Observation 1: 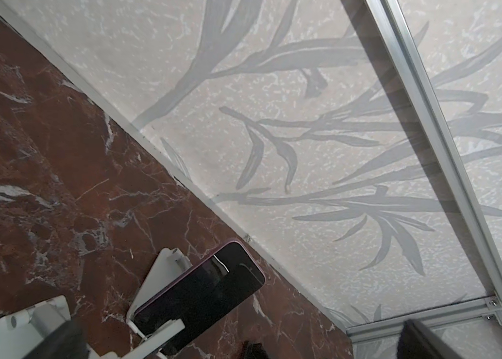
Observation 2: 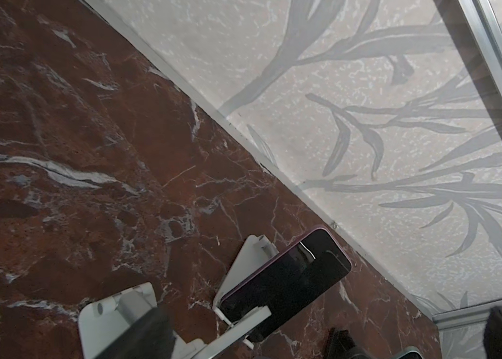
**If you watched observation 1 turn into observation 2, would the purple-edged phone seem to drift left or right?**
right

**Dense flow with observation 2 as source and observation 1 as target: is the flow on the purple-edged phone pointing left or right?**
left

